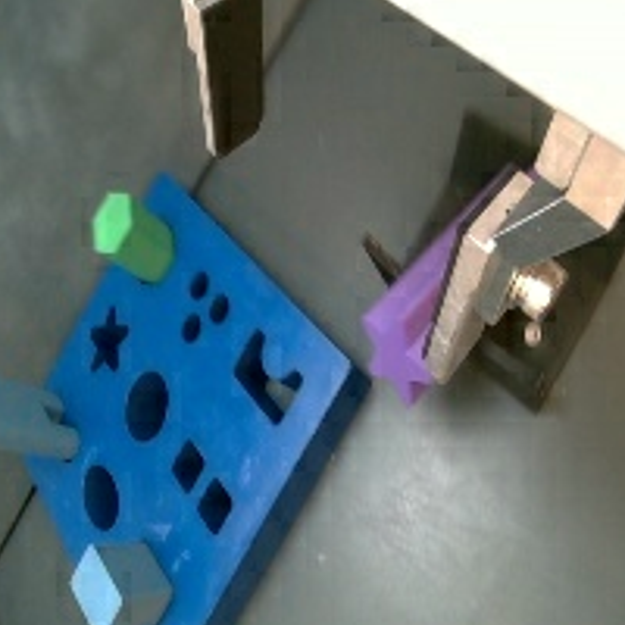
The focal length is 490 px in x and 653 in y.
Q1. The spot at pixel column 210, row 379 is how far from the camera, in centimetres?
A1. Approximately 36.3 centimetres

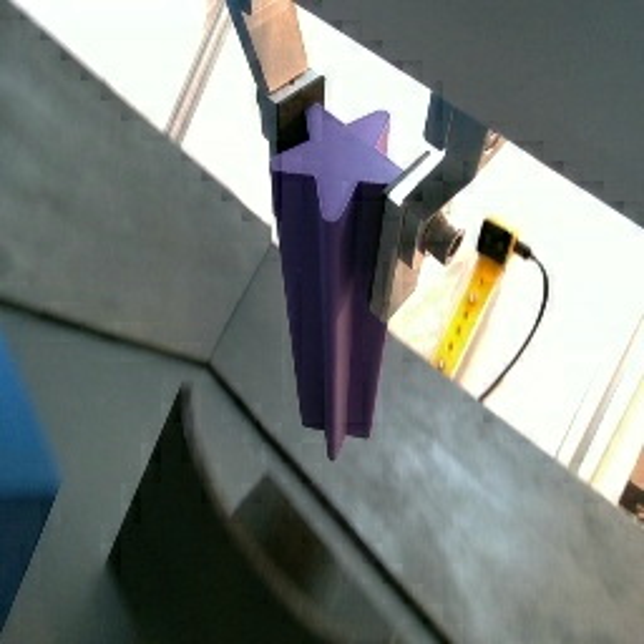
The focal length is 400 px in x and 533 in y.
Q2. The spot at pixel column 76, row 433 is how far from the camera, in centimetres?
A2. Approximately 24.4 centimetres

